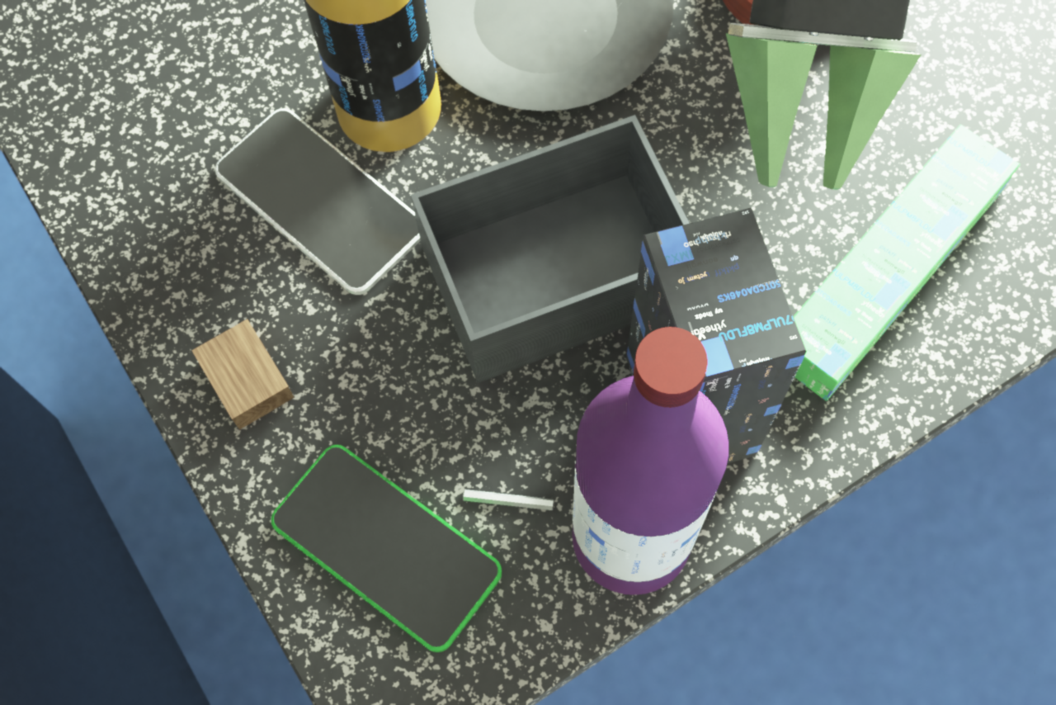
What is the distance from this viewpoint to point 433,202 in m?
0.839

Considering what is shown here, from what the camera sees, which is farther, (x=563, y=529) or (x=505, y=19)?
(x=505, y=19)

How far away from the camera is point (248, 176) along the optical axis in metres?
0.909

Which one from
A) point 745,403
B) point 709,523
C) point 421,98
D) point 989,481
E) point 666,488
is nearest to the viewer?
point 666,488

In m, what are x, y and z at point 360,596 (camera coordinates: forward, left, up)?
(0.797, 0.104, -0.151)

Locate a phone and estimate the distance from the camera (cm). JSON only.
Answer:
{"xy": [387, 547], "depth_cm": 80.6}

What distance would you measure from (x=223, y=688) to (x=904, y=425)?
1.138 meters

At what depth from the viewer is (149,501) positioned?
1.785 meters

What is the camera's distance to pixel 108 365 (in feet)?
6.112

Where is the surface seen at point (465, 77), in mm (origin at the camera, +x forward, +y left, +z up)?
(926, 45, 198)

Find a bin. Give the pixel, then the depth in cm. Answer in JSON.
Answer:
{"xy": [545, 244], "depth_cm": 88.9}

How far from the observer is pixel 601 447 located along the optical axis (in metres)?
0.618

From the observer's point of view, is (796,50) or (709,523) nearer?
(796,50)

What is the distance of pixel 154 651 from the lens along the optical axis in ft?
5.025

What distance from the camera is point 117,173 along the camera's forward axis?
0.921 meters

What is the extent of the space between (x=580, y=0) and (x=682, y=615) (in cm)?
98.2

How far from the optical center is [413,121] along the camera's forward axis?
899 millimetres

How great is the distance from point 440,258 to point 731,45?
0.777 feet

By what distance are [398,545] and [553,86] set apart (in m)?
0.351
